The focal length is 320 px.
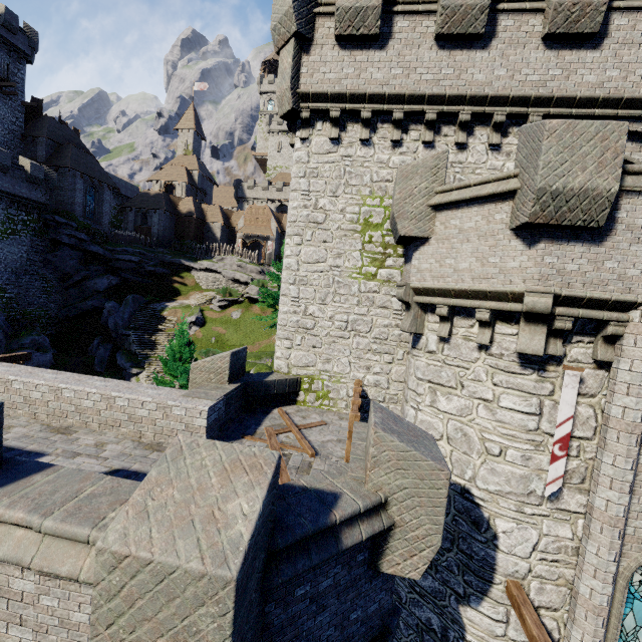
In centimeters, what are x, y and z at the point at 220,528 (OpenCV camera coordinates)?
(-95, 196, 303)

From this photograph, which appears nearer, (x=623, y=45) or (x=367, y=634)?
(x=367, y=634)

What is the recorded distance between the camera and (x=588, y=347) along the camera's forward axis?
6.89 meters

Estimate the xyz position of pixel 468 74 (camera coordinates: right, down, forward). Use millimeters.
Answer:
(4437, -7384, 9625)

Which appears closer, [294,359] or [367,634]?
[367,634]

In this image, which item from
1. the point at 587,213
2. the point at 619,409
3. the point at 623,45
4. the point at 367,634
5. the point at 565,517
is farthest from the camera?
the point at 623,45

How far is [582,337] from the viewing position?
689 centimetres

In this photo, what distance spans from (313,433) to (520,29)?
13183 millimetres

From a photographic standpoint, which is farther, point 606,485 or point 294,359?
point 294,359

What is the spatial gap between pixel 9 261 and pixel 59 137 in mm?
16442

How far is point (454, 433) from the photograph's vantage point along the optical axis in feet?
27.2

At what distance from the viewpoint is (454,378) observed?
328 inches

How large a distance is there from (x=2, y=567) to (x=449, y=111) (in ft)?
44.5

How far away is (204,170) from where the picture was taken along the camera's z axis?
57.2 m

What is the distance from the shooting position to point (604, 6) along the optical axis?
28.3 feet

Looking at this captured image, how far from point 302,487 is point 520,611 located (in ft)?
19.9

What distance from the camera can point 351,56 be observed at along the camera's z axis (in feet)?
33.0

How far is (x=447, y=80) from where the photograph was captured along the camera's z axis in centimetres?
972

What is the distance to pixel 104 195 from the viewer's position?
3959cm

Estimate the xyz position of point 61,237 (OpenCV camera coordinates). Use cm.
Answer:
(-2744, -886, 3397)

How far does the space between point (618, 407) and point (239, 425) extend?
8.87 metres

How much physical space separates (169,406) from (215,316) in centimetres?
2950

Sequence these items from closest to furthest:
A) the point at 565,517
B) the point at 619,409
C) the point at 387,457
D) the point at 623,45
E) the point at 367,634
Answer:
the point at 387,457
the point at 367,634
the point at 619,409
the point at 565,517
the point at 623,45
